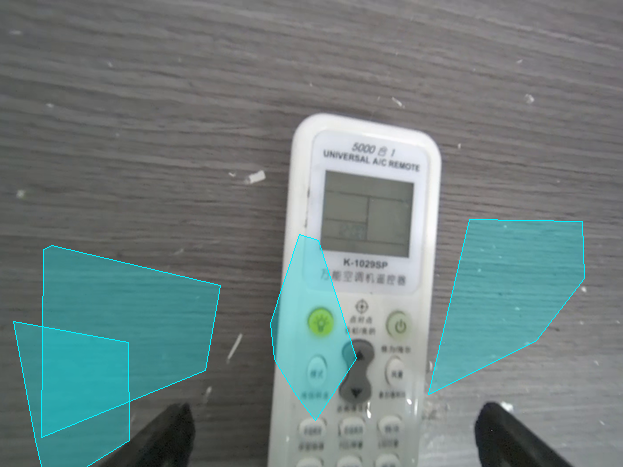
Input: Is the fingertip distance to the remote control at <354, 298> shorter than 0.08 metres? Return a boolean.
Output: true
